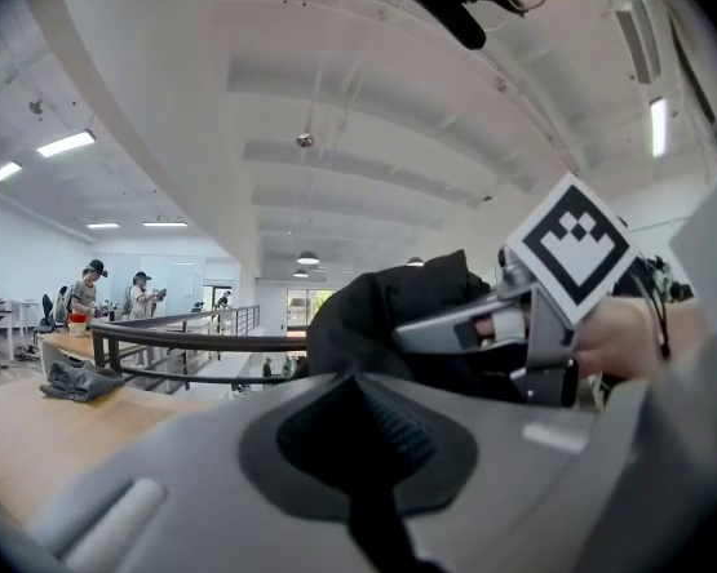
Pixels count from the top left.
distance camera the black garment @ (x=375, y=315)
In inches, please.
The estimated depth of the black garment @ (x=375, y=315) from the camera is 6.6 inches.
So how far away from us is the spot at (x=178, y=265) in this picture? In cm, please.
The spot at (x=178, y=265) has a depth from the camera of 403.1 centimetres.
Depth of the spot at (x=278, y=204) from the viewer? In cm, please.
In this image, the depth of the spot at (x=278, y=204) is roughly 413.6 centimetres.
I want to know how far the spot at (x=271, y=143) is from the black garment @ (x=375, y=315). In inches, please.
Going straight from the spot at (x=271, y=143) to the black garment @ (x=375, y=315) covers 141.3 inches.
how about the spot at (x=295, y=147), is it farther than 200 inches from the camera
No
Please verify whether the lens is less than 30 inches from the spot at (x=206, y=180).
No
